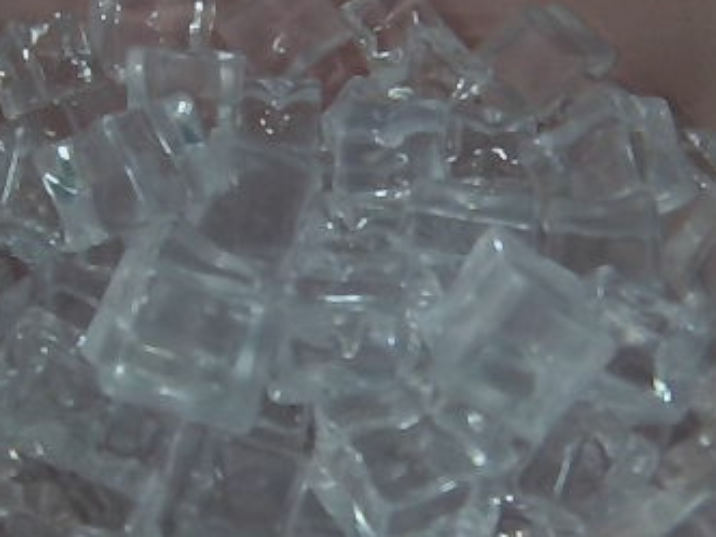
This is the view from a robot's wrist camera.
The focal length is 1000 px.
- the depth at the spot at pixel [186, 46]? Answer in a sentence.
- Looking through the camera, the spot at pixel [186, 46] is about 226 mm away.
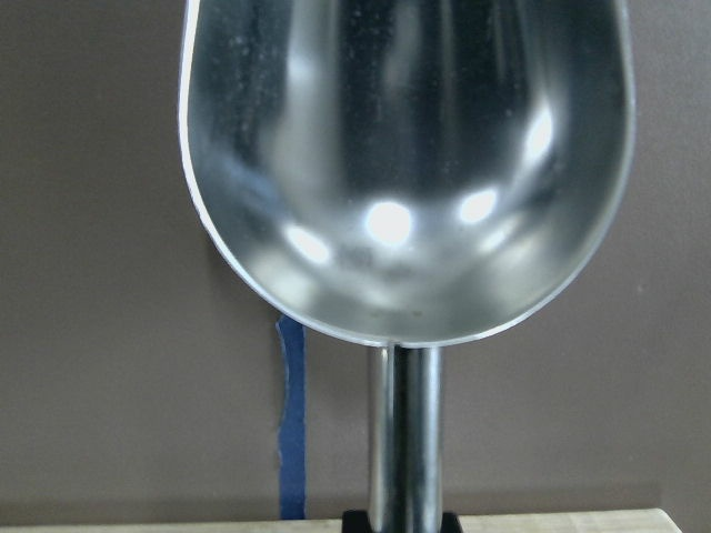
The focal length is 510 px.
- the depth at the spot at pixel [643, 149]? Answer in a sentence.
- Looking through the camera, the spot at pixel [643, 149] is about 158 mm away.
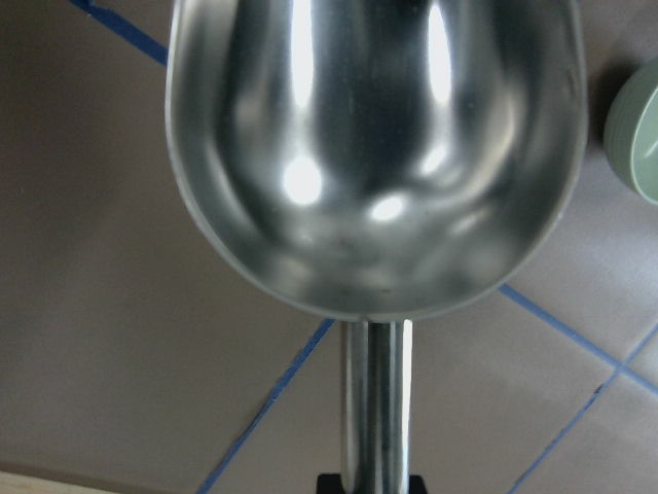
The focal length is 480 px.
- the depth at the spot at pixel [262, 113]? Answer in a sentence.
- Looking through the camera, the spot at pixel [262, 113] is about 127 mm away.
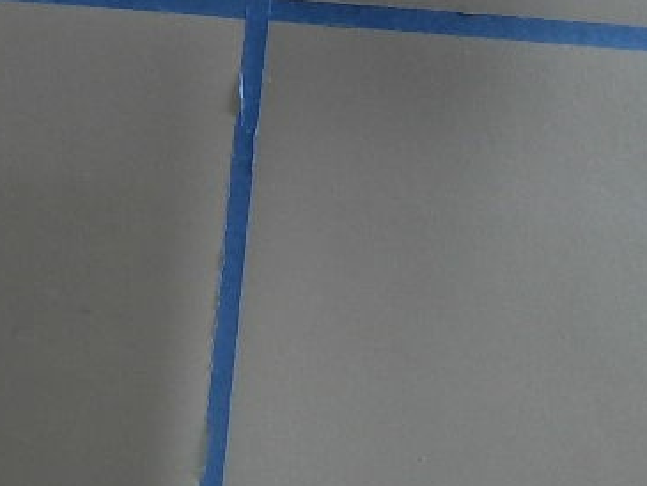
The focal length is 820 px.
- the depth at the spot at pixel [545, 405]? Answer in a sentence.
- Looking through the camera, the spot at pixel [545, 405] is about 362 mm away.
